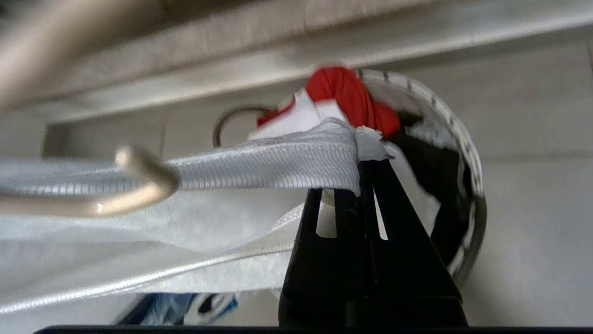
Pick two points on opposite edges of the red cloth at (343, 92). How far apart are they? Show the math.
True span ≈ 16.0 cm
Opposite edges: (313, 73), (399, 128)
Apparent span = √((399 - 313)² + (128 - 73)²) = 102 px
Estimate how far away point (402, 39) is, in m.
0.716
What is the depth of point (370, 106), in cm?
50.5
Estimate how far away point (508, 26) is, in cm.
66.0
